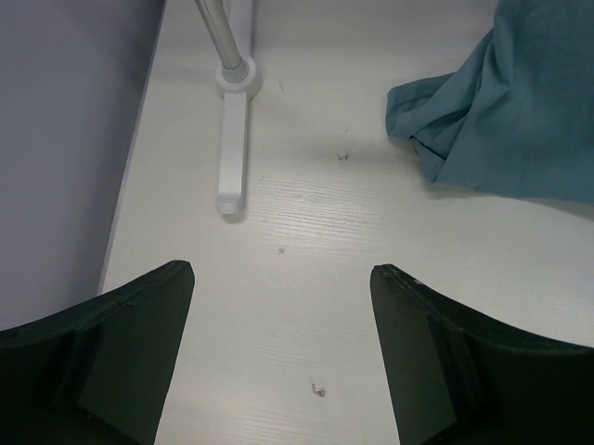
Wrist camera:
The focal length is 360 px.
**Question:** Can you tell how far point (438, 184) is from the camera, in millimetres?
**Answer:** 425 mm

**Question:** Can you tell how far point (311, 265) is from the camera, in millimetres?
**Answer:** 425 mm

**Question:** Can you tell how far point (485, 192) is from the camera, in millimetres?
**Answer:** 410 mm

